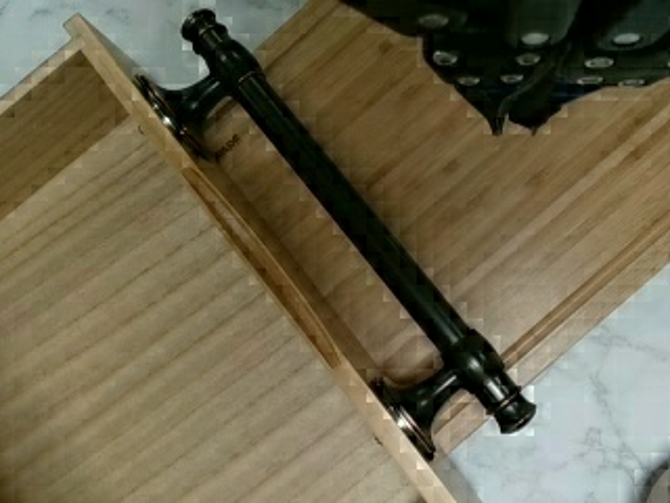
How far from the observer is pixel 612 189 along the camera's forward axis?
41.5 cm

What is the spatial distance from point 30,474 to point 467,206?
0.350 metres

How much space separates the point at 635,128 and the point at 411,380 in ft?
0.734

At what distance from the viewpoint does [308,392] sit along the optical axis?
17.12 inches

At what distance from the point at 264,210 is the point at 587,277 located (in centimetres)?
22.2

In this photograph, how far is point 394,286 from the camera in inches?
14.60

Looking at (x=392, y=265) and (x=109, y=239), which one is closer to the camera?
(x=392, y=265)

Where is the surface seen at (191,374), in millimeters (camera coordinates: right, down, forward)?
(-97, 83, 448)

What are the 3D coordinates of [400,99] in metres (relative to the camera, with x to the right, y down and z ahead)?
(0.046, -0.106, 0.447)

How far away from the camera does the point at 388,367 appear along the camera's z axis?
42.7 cm

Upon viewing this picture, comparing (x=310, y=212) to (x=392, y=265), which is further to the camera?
(x=310, y=212)

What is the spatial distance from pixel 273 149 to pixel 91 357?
19.1 cm

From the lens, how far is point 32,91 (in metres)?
0.404

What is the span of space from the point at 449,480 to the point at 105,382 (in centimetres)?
24.7

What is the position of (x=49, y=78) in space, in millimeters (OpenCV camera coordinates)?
(-171, -104, 403)

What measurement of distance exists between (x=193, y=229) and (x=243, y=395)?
0.120m

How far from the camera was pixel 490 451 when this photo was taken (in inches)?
16.73

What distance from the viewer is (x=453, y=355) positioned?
35.5cm

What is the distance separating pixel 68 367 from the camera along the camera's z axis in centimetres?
46.5

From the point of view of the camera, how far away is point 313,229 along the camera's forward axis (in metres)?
0.447
